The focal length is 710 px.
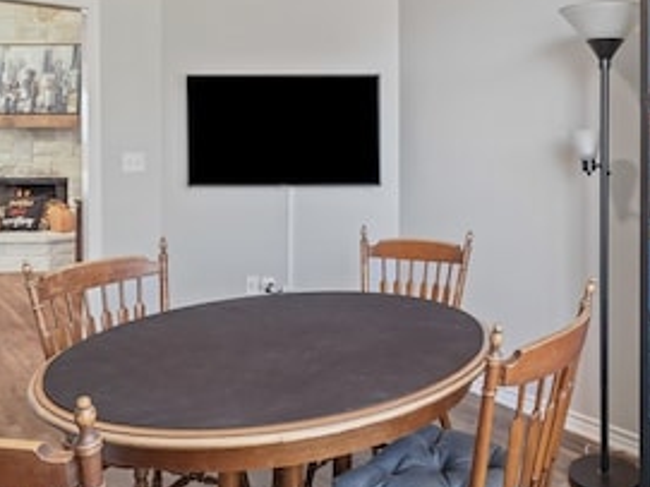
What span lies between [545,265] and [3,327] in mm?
4080

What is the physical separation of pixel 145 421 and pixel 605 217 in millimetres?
1695

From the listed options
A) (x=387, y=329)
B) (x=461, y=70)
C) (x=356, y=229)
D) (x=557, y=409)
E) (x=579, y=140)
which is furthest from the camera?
(x=356, y=229)

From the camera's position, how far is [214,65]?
4393 millimetres

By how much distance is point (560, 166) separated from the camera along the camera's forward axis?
3.05m

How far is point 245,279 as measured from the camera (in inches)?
179

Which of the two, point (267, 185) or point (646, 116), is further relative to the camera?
point (267, 185)

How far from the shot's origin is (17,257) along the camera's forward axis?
309 inches

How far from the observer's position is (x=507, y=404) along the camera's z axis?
3446mm

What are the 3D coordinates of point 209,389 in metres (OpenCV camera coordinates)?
(-0.23, 0.30, 1.65)

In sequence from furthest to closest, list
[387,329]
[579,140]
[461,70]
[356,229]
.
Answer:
[356,229] > [461,70] > [579,140] > [387,329]

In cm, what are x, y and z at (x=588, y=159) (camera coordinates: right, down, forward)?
(108, -34, 276)

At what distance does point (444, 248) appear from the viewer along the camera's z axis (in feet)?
8.95

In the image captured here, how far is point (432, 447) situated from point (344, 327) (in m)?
0.40

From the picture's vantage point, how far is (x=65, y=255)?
7.88 metres

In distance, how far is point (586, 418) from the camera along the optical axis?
304 cm

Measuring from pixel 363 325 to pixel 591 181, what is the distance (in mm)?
1402

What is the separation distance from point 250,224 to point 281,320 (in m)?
2.32

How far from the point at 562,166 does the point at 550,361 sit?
1.81m

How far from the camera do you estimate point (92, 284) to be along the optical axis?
2.51 meters

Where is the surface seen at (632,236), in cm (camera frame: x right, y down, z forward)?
(125, -2, 274)

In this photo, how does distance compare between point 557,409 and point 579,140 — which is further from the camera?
point 579,140

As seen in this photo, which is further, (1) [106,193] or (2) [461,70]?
(1) [106,193]
